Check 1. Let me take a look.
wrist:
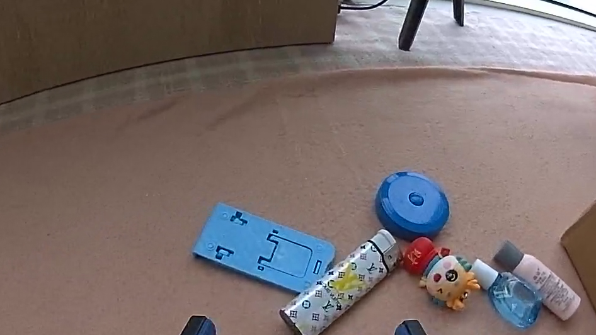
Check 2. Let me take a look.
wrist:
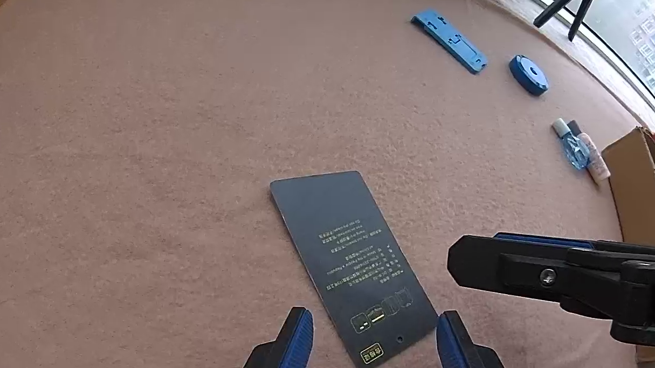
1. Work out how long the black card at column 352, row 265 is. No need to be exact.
99 mm.
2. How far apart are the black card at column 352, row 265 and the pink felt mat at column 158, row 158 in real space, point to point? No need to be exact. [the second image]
112 mm.
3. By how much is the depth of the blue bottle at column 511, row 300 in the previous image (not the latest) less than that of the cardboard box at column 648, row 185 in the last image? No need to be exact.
47 mm.
